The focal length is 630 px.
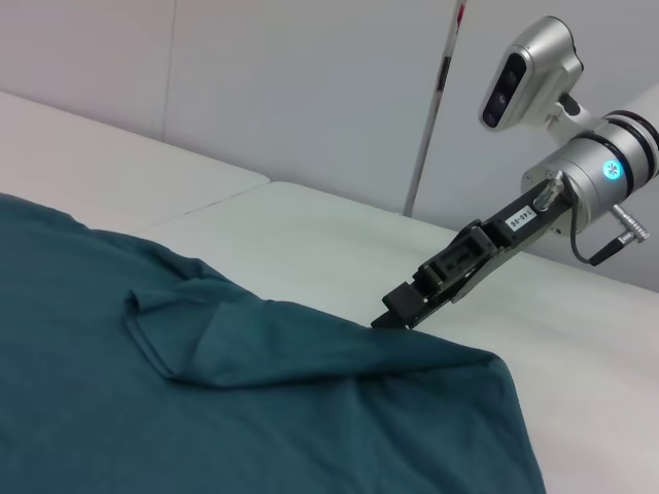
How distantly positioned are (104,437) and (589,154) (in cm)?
34.8

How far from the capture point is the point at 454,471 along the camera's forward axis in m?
0.35

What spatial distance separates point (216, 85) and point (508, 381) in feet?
1.97

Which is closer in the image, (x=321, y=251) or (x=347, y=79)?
(x=321, y=251)

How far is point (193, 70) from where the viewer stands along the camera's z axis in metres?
0.86

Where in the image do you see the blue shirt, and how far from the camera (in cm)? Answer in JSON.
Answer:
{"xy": [258, 413], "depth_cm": 36.8}

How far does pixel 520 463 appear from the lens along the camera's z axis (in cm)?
36.9

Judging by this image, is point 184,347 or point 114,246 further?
point 114,246

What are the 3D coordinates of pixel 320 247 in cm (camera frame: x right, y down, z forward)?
(-0.2, -0.4, 64.8)

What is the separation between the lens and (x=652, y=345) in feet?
1.89

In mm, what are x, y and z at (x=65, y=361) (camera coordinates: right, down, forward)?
(-155, 67, 380)

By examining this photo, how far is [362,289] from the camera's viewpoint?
22.37 inches

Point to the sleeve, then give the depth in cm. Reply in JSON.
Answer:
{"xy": [186, 329], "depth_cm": 43.6}

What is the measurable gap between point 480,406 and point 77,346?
260 millimetres

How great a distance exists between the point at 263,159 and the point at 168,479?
60.5cm

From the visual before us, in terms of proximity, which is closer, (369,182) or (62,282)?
(62,282)

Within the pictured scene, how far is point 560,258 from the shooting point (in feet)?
2.50

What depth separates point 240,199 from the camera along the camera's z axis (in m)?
0.75

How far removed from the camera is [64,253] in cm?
51.5
